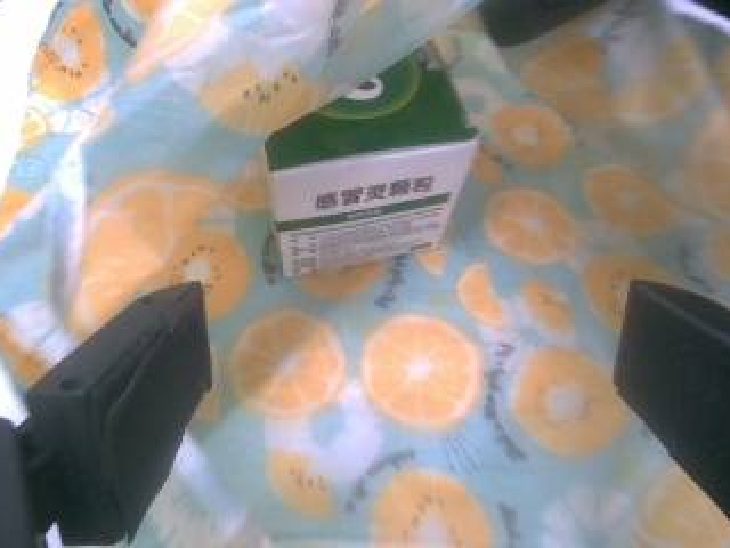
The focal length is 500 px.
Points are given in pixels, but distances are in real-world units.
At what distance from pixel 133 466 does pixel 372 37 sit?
0.114 m

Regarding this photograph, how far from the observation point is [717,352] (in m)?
0.072

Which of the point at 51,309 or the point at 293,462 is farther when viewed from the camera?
the point at 293,462

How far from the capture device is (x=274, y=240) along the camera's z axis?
0.234m

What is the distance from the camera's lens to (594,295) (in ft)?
0.767

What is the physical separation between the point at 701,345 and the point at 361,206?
134mm

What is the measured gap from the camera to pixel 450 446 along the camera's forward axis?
19.7cm

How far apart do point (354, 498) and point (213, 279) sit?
0.110 meters

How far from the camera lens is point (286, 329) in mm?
214

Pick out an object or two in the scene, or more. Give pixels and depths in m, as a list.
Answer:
- box [372, 172]: 0.176 m
- fabric [418, 377]: 0.209 m

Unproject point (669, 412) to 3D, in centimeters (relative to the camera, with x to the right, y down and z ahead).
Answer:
(5.1, 2.3, 8.2)

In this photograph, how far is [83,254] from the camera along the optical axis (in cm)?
12.1

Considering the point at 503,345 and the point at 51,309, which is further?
the point at 503,345

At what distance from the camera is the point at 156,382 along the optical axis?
0.246ft

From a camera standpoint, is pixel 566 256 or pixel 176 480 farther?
pixel 566 256

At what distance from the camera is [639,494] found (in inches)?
7.63

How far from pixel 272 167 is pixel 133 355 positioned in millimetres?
106

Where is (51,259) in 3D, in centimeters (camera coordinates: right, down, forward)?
(-7.7, -0.4, 12.1)
